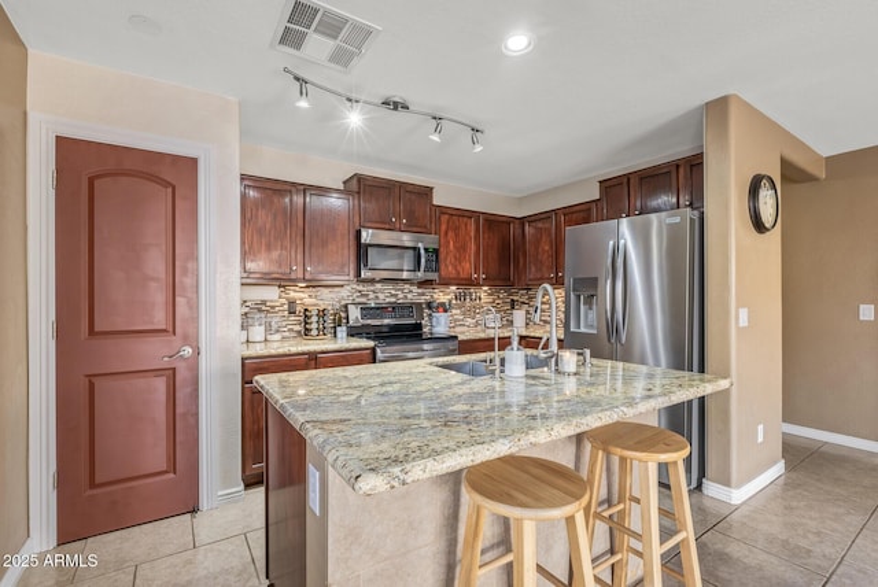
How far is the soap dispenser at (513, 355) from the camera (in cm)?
173.6
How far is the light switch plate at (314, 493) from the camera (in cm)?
122.2
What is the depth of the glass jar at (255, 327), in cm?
328.9
